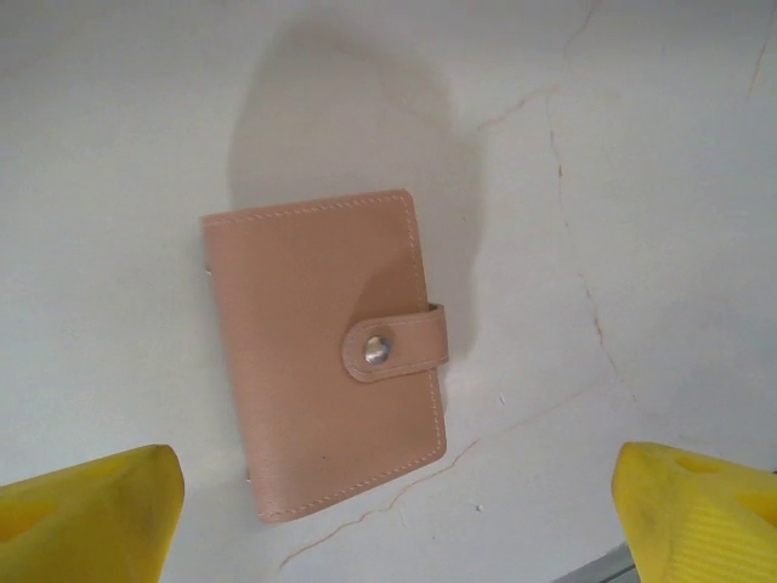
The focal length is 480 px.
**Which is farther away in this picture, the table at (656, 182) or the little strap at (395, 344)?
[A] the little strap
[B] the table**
[B]

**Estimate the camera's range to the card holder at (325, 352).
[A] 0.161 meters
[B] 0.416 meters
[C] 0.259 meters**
[A]

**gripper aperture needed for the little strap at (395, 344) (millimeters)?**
22 millimeters

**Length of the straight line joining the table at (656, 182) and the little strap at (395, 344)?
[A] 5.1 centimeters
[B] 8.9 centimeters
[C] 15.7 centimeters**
[C]

